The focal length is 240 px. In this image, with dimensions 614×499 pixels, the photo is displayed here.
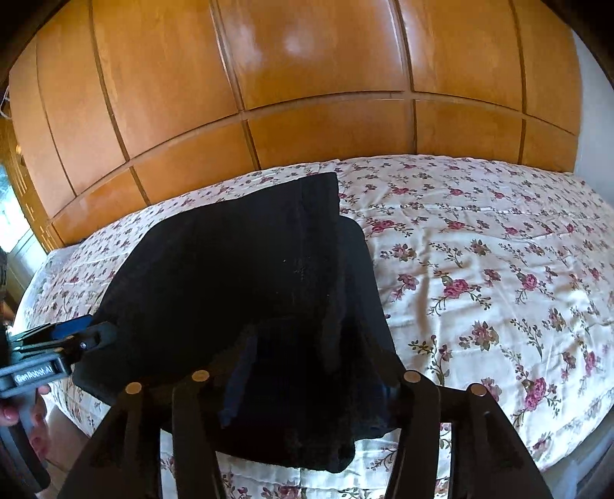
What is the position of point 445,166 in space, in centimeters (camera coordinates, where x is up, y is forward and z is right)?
(20.5, 38.7, 28.6)

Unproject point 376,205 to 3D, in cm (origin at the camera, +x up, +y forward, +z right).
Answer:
(8.3, 30.1, 9.5)

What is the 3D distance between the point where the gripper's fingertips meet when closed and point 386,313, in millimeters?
81

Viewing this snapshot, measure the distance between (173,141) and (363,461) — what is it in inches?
26.97

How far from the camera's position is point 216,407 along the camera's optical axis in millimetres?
62

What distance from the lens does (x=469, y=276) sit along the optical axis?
0.597 feet

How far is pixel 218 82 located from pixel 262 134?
172 mm

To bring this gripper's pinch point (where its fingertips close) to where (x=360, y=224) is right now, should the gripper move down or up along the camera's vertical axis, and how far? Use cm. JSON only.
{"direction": "up", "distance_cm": 8.8}

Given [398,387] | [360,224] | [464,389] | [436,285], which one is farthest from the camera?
[360,224]

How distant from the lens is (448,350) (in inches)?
5.47

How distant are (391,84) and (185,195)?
55.3 cm

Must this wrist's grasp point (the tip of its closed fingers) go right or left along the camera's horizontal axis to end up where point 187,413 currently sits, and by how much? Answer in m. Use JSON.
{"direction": "left", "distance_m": 0.035}

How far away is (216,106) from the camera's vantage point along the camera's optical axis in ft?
1.387

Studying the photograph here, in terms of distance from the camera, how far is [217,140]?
48.1cm

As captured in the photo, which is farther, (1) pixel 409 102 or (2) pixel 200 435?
(1) pixel 409 102

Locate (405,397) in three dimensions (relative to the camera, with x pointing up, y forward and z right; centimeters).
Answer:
(-4.4, 6.5, 3.3)

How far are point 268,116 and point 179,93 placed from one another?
0.237 m

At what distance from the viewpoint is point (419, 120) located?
0.419 m

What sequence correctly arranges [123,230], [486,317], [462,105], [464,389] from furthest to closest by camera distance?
[123,230] > [462,105] > [486,317] > [464,389]

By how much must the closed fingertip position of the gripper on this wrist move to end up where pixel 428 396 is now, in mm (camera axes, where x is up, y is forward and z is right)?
(-5, -70, 38)

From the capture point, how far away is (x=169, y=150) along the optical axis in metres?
0.489

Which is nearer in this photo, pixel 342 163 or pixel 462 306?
pixel 462 306

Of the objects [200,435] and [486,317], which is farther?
[486,317]

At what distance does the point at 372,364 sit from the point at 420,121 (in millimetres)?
557

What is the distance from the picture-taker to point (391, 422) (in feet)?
0.202

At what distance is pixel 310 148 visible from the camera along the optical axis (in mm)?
494

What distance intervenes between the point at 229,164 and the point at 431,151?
49.7cm
